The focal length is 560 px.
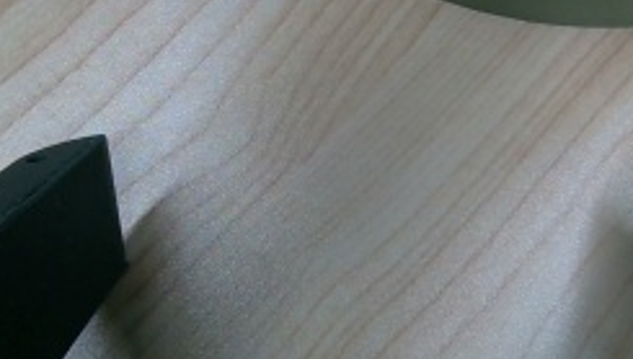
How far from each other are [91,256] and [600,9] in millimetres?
101

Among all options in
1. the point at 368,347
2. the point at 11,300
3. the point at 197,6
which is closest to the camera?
the point at 11,300

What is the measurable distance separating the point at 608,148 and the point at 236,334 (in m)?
0.076

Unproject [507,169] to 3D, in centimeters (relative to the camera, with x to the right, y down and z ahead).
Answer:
(3.6, -0.2, 10.2)

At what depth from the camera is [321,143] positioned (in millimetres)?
106

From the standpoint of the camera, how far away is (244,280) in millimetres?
97

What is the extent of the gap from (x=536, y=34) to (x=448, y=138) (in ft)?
0.102

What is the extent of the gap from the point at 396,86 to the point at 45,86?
70 millimetres

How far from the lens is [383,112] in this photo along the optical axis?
0.108 m

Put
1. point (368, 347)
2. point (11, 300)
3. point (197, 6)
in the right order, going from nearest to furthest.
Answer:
1. point (11, 300)
2. point (368, 347)
3. point (197, 6)

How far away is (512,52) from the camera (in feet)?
0.365

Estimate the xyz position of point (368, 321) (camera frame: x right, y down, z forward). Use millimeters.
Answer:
(9, 23, 94)

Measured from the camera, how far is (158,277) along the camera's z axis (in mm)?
98

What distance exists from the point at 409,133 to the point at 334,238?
0.025m

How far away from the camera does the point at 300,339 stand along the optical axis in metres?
0.093

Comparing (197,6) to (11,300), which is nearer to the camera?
(11,300)

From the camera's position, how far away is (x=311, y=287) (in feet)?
0.316

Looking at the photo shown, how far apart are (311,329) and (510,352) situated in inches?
1.29

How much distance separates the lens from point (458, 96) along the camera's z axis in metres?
0.108

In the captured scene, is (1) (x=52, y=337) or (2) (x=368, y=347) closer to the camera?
(1) (x=52, y=337)

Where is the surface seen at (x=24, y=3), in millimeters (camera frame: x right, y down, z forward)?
(-62, -38, 121)

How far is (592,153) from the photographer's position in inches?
4.04
